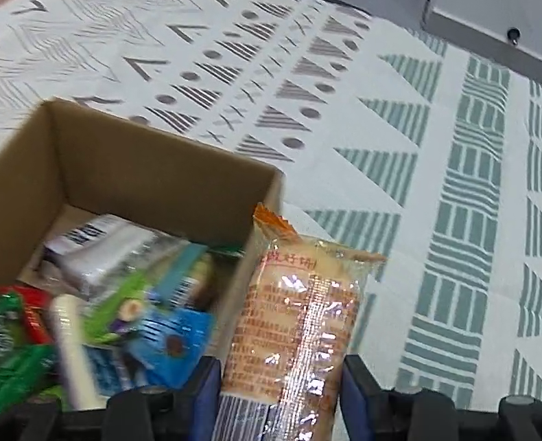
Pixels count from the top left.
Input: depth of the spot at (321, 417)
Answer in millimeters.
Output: 137
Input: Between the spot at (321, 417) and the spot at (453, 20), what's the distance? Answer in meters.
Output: 1.562
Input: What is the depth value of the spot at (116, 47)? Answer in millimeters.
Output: 490
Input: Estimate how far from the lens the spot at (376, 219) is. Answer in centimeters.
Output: 39.2
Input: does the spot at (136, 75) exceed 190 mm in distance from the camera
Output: yes
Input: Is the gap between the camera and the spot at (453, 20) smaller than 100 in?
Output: yes
